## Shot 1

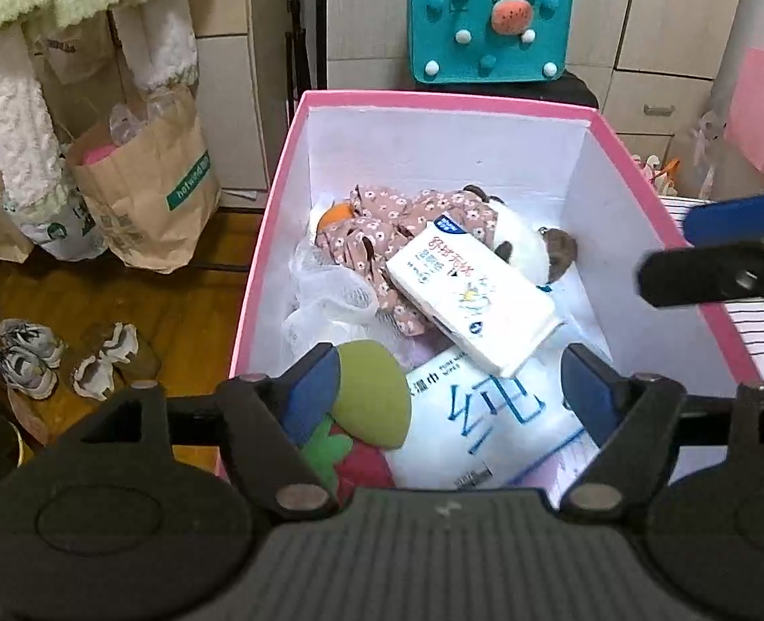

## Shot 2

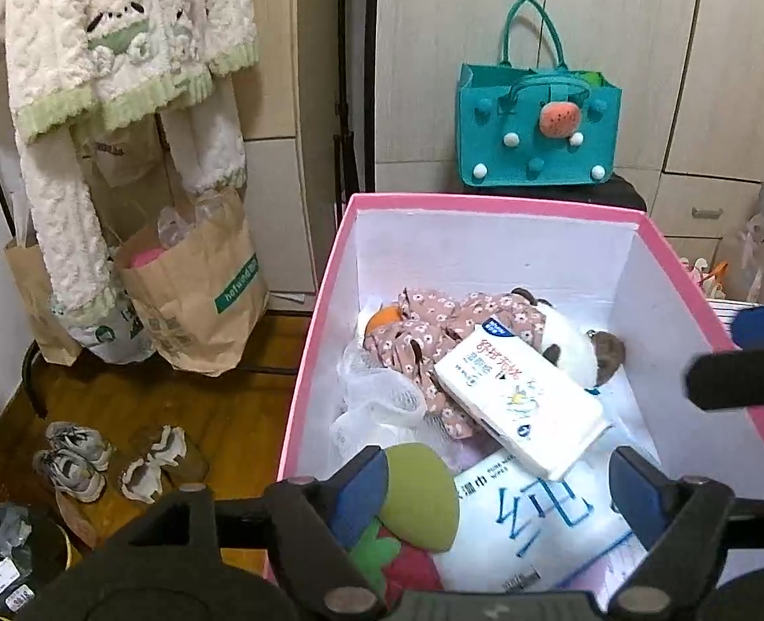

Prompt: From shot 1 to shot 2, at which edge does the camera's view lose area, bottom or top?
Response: Bottom

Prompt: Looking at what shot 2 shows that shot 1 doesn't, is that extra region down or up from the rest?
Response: Up

